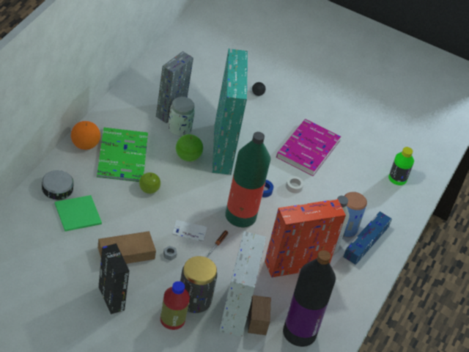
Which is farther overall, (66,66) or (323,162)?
(323,162)

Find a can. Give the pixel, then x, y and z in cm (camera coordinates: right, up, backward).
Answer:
[355, 213], at (32.4, -10.0, -303.4)

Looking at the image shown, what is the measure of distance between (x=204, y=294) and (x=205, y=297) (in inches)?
0.63

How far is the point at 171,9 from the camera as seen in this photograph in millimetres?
3570

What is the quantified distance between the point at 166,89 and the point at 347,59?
2.311ft

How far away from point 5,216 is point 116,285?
0.434m

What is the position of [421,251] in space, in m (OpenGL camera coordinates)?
(0.678, -0.275, -4.086)

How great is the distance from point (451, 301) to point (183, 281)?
57.66 inches

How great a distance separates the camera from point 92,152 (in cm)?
319.3

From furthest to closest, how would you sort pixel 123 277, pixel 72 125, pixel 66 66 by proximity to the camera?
pixel 72 125 > pixel 66 66 > pixel 123 277

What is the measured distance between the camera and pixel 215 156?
3.156m

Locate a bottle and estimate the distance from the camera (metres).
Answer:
(248, 182), 2.952 metres

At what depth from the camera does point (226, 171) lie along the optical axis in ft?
10.492

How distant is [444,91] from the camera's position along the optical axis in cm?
360.0

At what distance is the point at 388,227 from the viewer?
3152 mm

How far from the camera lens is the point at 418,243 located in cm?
411.1

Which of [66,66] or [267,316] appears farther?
[66,66]

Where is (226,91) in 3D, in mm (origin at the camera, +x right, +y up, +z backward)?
(-21, 226, -3009)

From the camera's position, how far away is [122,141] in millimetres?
3224
